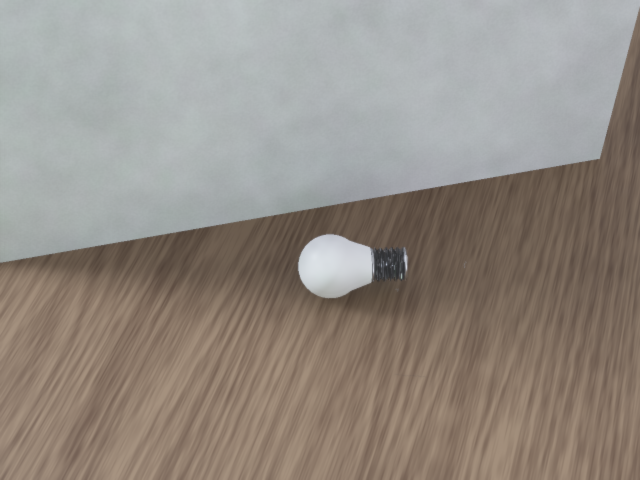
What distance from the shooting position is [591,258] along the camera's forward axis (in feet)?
1.383

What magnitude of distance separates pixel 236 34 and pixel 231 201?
0.072 meters

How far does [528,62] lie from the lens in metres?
0.411

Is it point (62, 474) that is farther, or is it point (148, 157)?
point (148, 157)

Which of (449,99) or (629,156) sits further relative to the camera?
(629,156)

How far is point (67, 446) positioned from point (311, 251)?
99 millimetres

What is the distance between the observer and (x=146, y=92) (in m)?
0.377

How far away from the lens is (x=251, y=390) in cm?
37.9

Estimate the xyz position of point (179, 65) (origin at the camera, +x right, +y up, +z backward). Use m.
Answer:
(-0.044, 0.054, -0.373)

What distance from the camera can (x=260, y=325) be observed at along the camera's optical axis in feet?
1.303

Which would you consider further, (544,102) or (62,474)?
(544,102)

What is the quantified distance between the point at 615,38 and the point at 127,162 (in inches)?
6.79

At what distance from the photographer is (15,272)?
411mm

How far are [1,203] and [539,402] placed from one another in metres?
0.186

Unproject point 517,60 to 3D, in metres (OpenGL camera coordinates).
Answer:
(0.067, 0.061, -0.409)

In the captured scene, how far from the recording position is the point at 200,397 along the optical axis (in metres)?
0.377

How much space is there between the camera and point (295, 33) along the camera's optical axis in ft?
1.234
